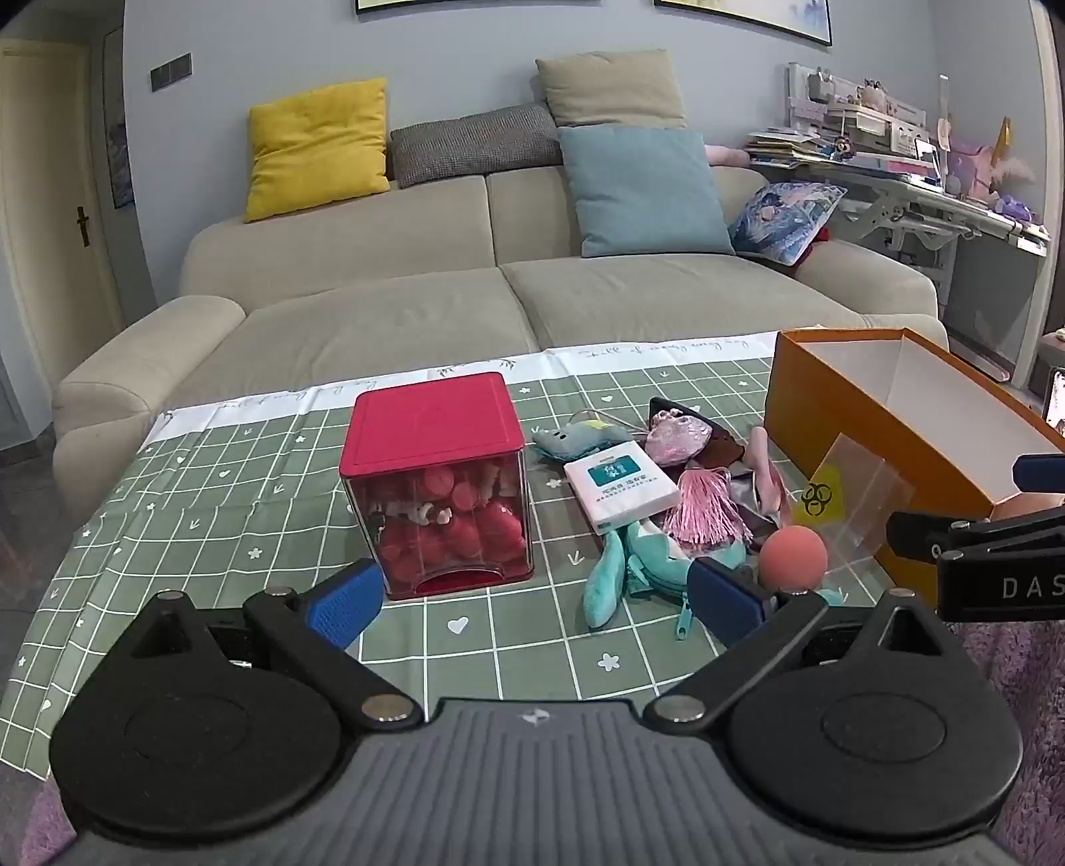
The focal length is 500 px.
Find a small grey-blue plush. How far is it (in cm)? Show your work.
Position in the image: (580, 441)
Edges: (537, 448), (631, 430)
Span in the image = sqrt((631 - 537)**2 + (448 - 430)**2) = 96 px
Actual span ~ 9.1 cm
Distance = focal length * actual span / span in the image = 500 * 9.1 / 96 = 47.4 cm
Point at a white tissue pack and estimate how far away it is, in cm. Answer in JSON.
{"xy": [623, 490], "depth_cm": 37.1}
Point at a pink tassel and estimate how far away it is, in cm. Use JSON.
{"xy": [703, 510], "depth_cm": 35.7}
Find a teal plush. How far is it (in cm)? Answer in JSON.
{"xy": [605, 584], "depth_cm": 30.8}
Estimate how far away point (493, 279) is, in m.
1.117
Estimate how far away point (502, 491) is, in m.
0.314
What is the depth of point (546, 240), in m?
1.316
